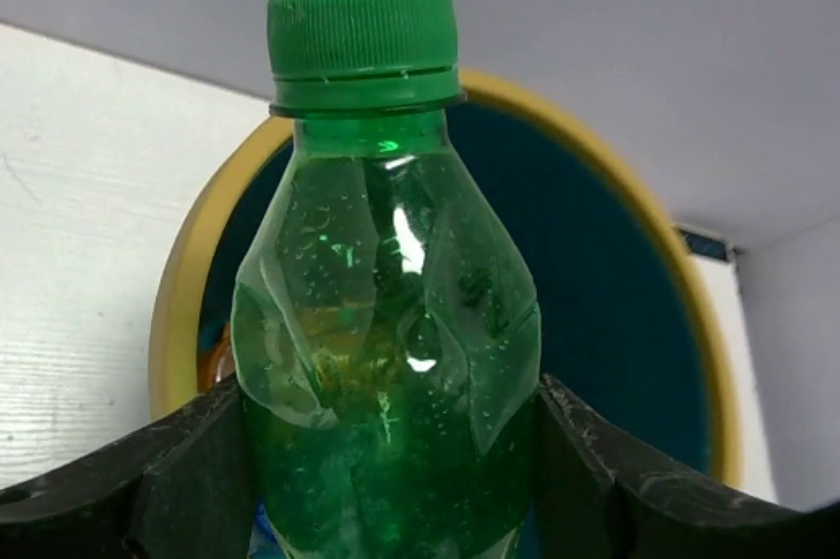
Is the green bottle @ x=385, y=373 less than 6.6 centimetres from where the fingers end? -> Yes.
